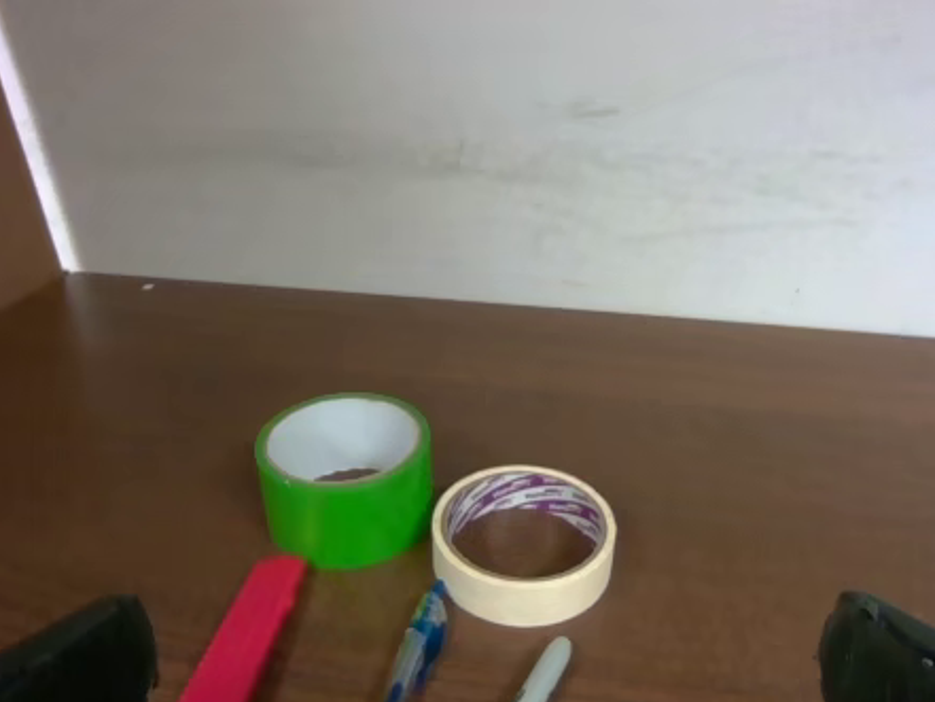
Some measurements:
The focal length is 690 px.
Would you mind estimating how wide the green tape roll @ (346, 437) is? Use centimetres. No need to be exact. around 8 cm
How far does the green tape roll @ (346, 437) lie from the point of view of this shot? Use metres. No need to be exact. around 0.40 m
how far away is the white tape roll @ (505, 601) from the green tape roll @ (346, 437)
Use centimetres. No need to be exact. around 15 cm
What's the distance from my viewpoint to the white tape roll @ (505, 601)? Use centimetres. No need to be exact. around 30 cm
